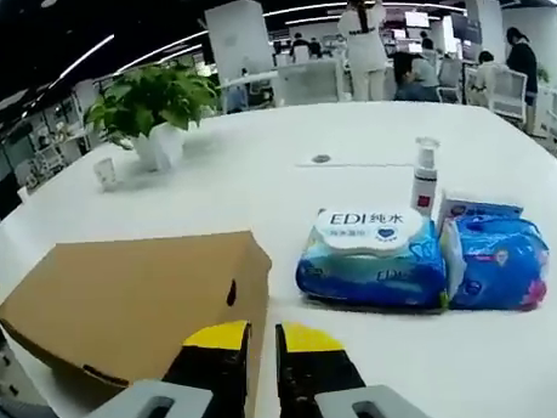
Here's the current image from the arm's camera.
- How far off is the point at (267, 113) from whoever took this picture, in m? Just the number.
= 1.020
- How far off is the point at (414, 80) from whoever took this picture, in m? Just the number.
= 2.355
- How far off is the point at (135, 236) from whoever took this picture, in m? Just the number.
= 0.412
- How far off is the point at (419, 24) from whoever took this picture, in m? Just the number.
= 2.239
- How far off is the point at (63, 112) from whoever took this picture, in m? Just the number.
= 4.082
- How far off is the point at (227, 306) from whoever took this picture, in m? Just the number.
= 0.154
